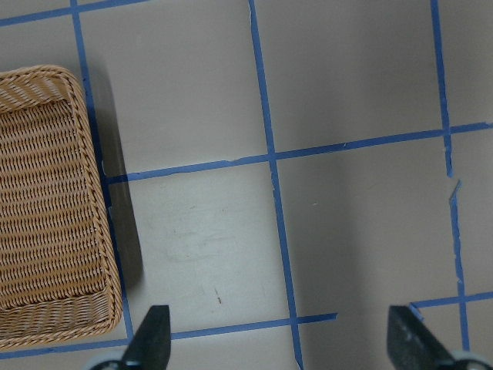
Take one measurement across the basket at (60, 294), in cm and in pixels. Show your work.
Real span: about 33.7 cm
Opposite edges: (60, 68), (60, 340)
Span in pixels = 340 - 68 = 272 px
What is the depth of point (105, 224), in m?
0.452
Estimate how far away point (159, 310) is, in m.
0.140
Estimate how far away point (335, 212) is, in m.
0.499
